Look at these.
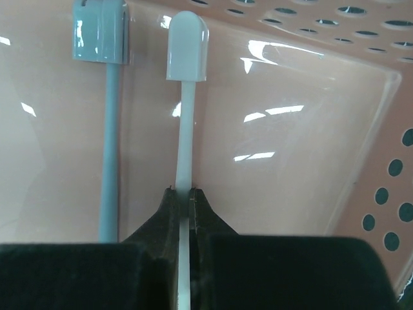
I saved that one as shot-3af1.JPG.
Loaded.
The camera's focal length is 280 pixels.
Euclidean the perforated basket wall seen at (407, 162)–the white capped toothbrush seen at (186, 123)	99 mm
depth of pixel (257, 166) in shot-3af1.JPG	150 mm
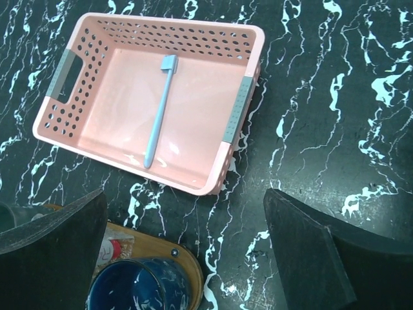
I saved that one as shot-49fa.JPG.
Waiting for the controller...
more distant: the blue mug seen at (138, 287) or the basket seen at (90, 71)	the basket
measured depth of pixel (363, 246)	69 mm
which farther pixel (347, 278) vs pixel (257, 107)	pixel (257, 107)
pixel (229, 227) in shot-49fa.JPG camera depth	367 mm
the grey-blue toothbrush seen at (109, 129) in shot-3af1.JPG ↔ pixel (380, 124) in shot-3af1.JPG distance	136 mm
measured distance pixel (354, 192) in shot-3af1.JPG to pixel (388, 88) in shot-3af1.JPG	55 mm
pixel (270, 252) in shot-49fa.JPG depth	346 mm
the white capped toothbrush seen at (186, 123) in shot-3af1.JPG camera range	130 mm
